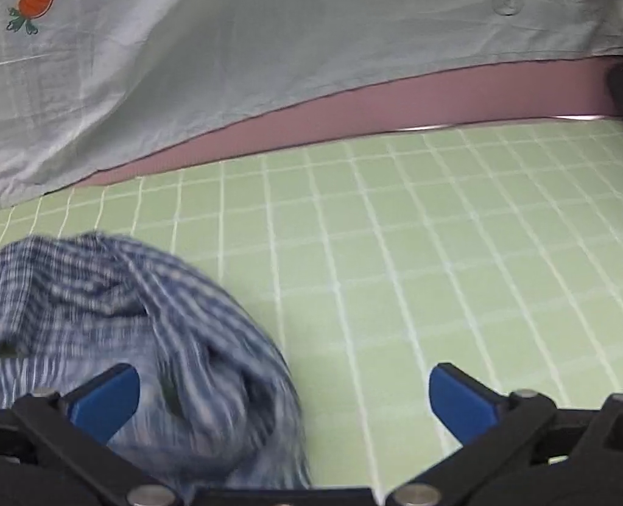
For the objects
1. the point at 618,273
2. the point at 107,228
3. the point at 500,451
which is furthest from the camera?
the point at 107,228

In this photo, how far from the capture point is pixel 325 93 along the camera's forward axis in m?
0.405

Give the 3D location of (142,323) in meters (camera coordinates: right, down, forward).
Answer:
(-0.100, 0.042, 0.252)

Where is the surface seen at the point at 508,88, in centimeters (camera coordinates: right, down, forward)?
(20.6, -16.9, 41.5)

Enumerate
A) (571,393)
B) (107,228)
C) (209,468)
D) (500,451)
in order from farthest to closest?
(107,228) → (571,393) → (209,468) → (500,451)

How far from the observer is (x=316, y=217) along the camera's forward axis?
347 mm

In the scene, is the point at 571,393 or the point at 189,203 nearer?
the point at 571,393

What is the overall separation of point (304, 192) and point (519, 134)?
23.1 cm

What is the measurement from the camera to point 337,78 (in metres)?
0.399

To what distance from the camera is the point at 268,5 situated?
0.343 meters

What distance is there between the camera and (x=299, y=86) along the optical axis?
39.9 cm

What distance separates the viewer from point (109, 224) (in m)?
0.363

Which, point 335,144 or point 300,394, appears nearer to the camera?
point 300,394

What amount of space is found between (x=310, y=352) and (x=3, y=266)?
0.754ft

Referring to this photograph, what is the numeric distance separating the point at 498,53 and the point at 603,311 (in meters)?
0.277

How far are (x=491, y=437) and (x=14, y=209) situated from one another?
0.480 metres

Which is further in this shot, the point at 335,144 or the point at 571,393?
the point at 335,144

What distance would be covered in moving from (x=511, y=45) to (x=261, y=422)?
415 mm

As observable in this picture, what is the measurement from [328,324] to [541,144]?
0.963 ft

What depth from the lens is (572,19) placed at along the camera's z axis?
0.372 m

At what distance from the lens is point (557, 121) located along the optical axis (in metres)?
0.429

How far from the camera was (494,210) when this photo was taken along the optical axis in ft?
1.099

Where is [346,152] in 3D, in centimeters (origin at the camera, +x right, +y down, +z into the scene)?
(3.2, -9.2, 40.6)
